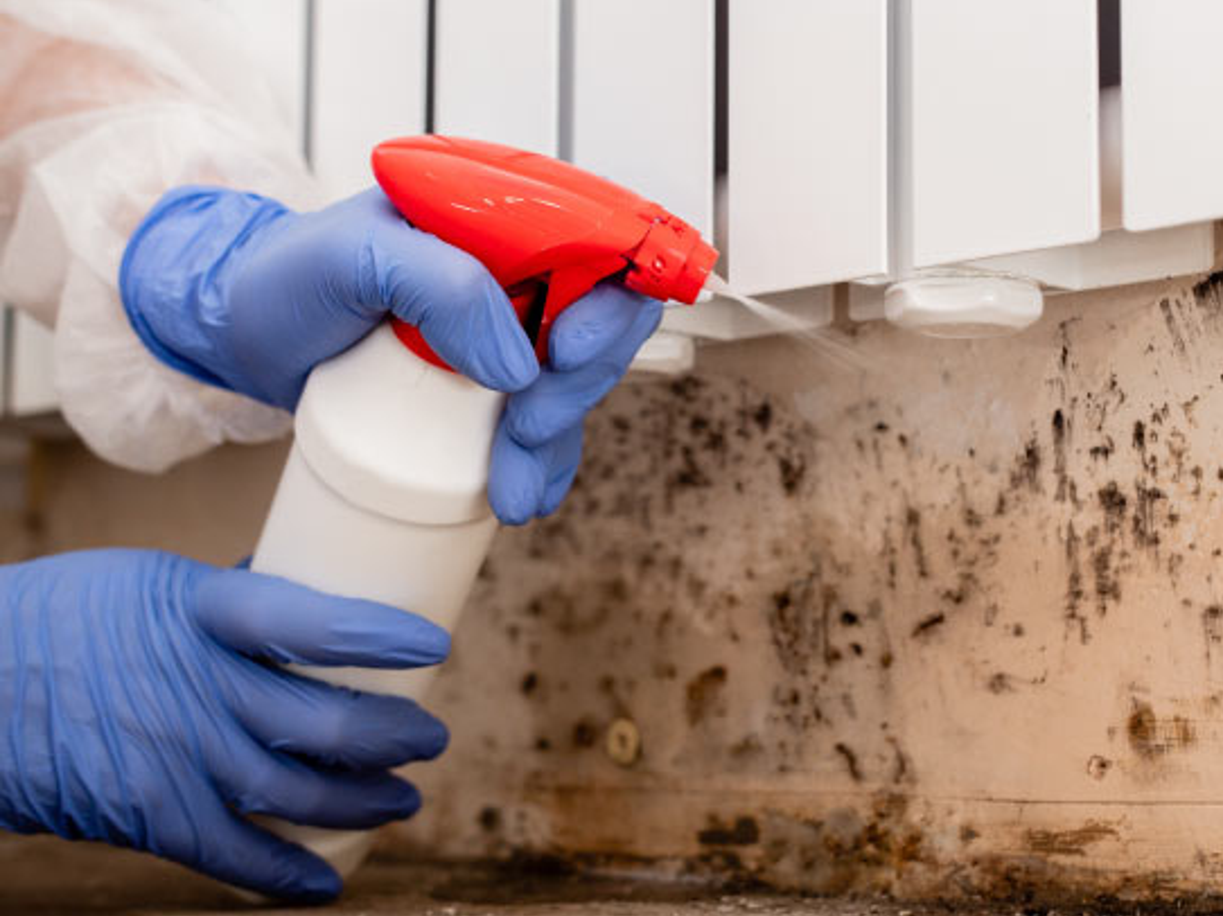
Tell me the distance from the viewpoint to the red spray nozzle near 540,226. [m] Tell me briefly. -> Close to 0.586 m.
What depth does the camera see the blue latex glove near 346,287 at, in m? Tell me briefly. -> I'd estimate 0.606 m.
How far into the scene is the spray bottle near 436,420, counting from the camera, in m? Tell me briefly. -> It's 0.615 m away.
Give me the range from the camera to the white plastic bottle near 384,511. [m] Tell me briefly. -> Estimated at 0.618 m.
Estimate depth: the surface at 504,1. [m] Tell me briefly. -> 0.683 m from the camera.
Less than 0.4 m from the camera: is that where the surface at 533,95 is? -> no
